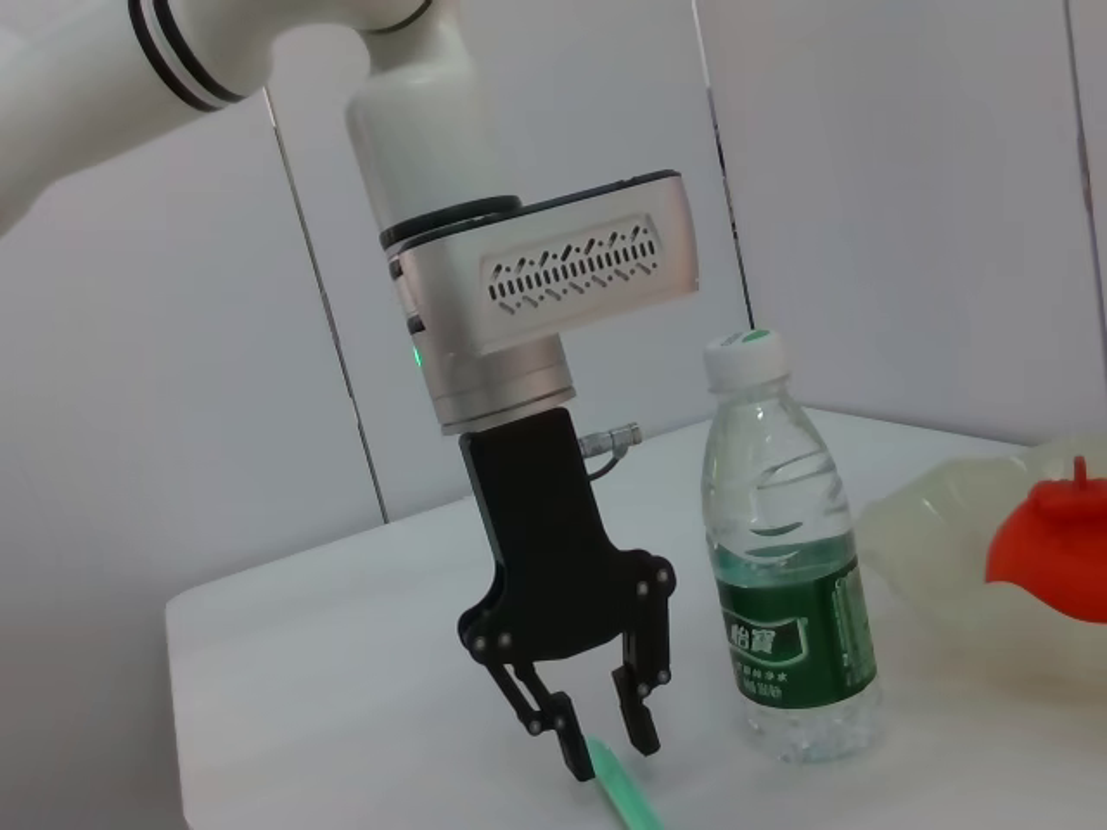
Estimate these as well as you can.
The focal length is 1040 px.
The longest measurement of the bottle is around eighteen centimetres.
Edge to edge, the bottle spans six centimetres.
